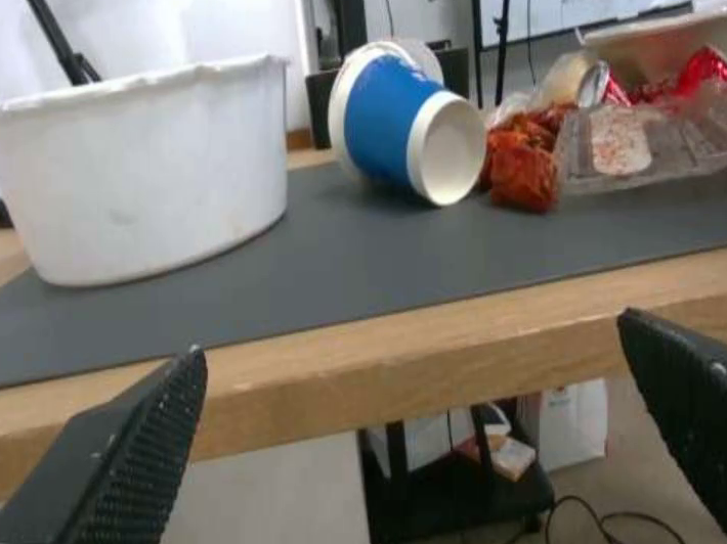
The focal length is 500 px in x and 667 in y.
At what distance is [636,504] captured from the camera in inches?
44.21

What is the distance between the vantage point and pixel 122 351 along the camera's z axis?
8.99 inches

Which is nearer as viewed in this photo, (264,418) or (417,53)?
(264,418)

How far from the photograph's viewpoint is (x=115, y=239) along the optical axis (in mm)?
300

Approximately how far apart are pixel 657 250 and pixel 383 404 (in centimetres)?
14.2

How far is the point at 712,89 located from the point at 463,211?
0.687 ft

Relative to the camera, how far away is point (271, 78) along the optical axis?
33.7 centimetres

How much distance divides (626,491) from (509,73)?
6.755 feet

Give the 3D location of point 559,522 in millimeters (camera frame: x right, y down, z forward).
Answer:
(449, 431, 1116)

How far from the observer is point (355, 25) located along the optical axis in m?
0.899

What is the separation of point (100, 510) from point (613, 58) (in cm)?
56.5

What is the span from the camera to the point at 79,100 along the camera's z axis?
10.47 inches

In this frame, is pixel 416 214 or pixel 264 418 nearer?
pixel 264 418

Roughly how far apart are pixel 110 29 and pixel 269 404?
725 mm

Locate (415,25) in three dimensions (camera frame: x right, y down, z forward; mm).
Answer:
(275, -977, 2680)

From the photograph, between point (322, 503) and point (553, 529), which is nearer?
point (322, 503)

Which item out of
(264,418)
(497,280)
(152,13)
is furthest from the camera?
(152,13)

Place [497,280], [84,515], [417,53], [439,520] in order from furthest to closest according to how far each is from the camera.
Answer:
[439,520]
[417,53]
[497,280]
[84,515]

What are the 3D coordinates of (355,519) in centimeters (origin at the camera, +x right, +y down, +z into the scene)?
(-1.5, 37.6, 98.6)

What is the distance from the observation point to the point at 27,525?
0.066 metres

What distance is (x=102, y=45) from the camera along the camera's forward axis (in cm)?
75.3

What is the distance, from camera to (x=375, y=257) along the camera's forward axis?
11.08 inches

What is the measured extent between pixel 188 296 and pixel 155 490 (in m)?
0.198
